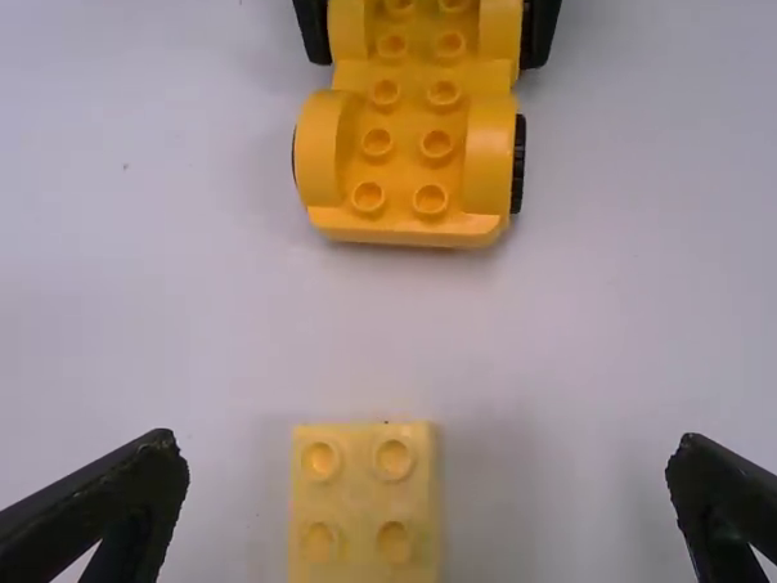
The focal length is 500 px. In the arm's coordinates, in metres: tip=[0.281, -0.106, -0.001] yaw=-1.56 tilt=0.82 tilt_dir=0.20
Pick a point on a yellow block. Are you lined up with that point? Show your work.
Yellow block: pixel (364, 525)
Where the gripper would land if lowered straight down: (449, 461)
Error right in the picture: about -0.017 m
Error up in the picture: about -0.013 m
Picture right, in the arm's axes = (cos(yaw), sin(yaw)) = (cos(-1.56), sin(-1.56)) = (0.011, -1.000)
Picture up, in the arm's axes = (-sin(yaw), cos(yaw)) = (1.000, 0.011)
Move = error right * picture right + error up * picture up = -0.017 * (0.011, -1.000) + (-0.013) * (1.000, 0.011) = (-0.013, 0.017) m
New position = tip + move = (0.281, -0.106) + (-0.013, 0.017) = (0.268, -0.089) m
Distance to move = sqrt((-0.013)^2 + 0.017^2) = 0.021 m
Lined up (within 0.02 m)? 0.021 >= 0.02, so no
